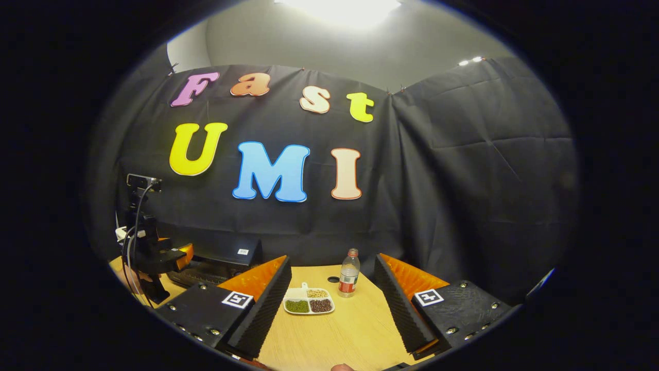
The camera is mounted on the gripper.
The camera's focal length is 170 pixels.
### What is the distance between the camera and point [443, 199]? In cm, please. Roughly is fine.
70

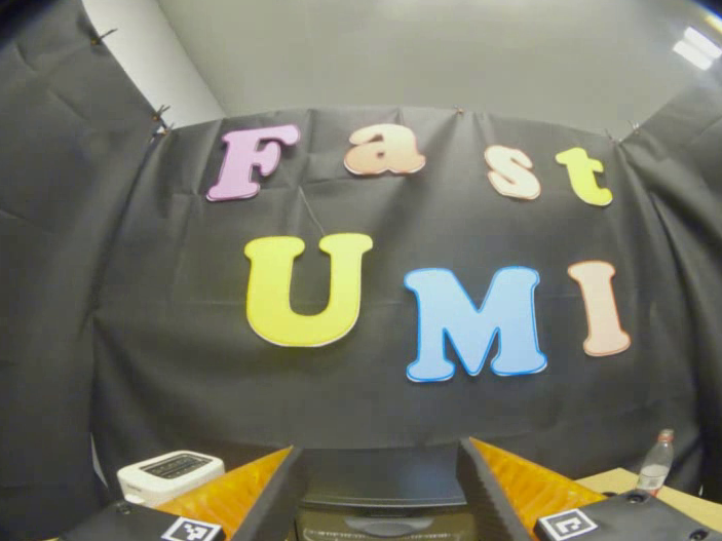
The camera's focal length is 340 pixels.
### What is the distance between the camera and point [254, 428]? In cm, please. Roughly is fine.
71

